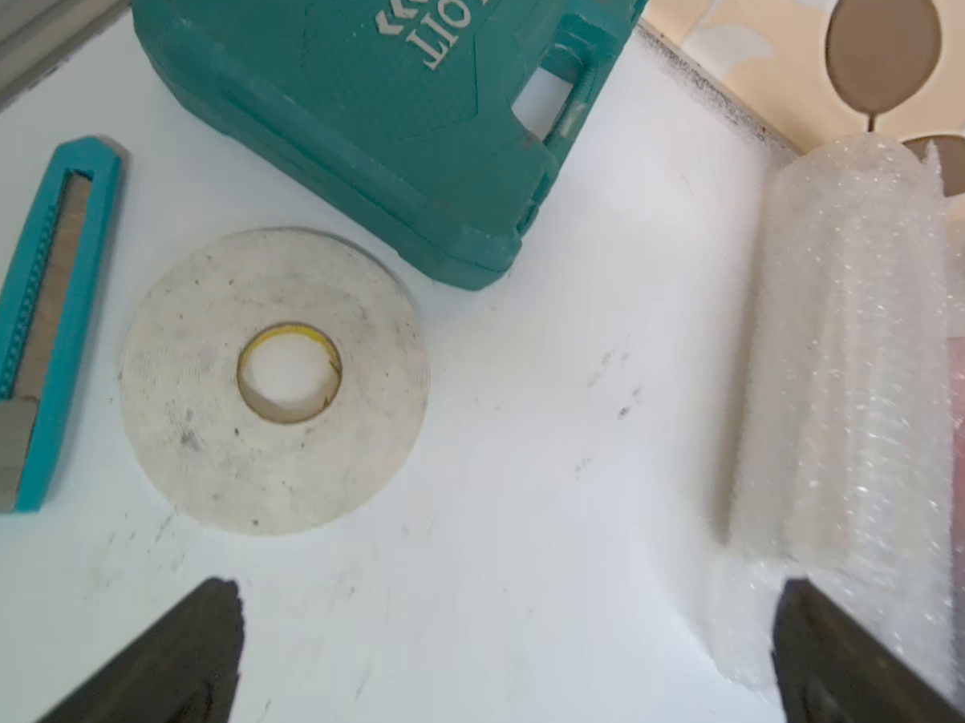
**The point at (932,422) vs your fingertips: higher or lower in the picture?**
Higher

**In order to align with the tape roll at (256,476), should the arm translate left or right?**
Left

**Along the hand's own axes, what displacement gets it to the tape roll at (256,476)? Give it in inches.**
Left 4.0 inches, down 2.7 inches, forward 4.0 inches

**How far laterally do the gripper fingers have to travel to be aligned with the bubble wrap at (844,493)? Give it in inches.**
Right 6.1 inches

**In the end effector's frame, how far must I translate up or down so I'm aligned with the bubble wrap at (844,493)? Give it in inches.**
Down 3.8 inches

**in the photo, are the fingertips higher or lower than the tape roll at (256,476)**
Lower

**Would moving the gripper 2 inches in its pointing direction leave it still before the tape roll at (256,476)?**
Yes

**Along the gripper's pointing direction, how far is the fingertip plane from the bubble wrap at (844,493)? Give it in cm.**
About 11.9 centimetres

